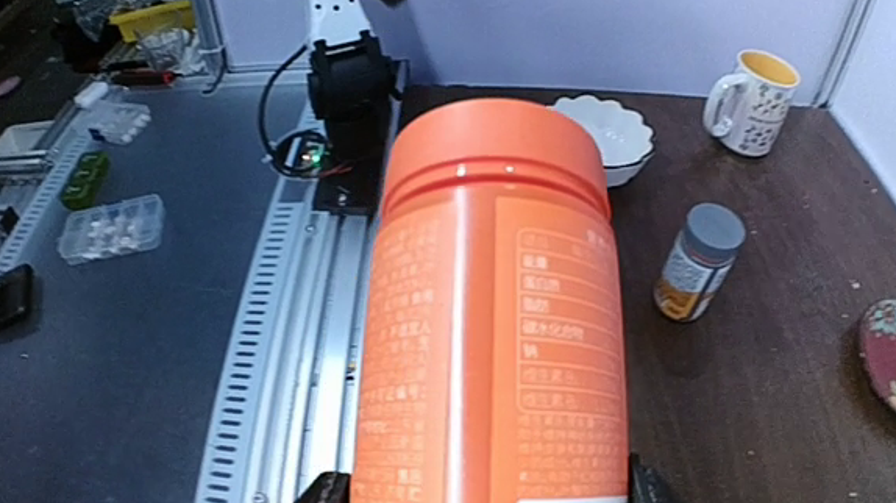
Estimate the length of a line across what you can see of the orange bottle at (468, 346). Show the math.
Actual size: about 4.5 cm
Endpoints: (366, 346), (622, 346)
Size in the image = 622 - 366 = 256 px
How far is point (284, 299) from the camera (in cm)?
46.4
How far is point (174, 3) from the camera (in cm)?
76.9
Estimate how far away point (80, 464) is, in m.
0.325
